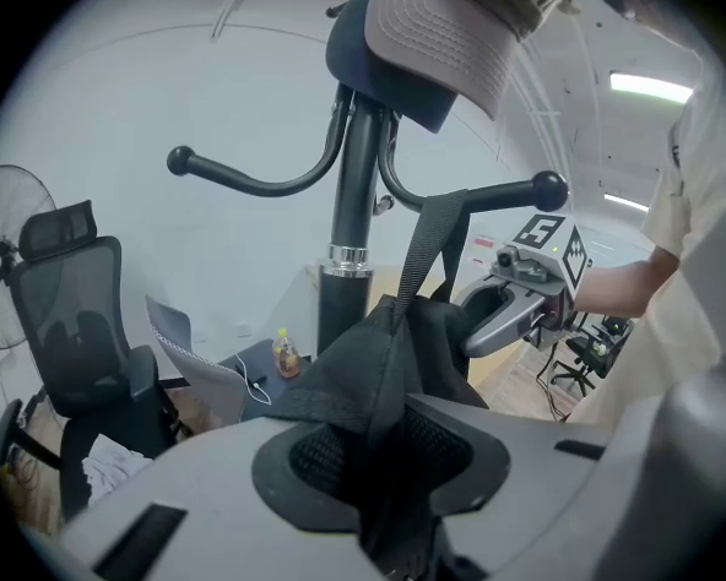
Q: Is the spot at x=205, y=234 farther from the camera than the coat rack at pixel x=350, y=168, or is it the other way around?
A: the spot at x=205, y=234
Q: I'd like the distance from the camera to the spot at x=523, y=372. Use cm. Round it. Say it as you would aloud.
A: one hundred thirty-four centimetres
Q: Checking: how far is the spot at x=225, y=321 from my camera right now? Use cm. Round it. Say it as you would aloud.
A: ninety-five centimetres
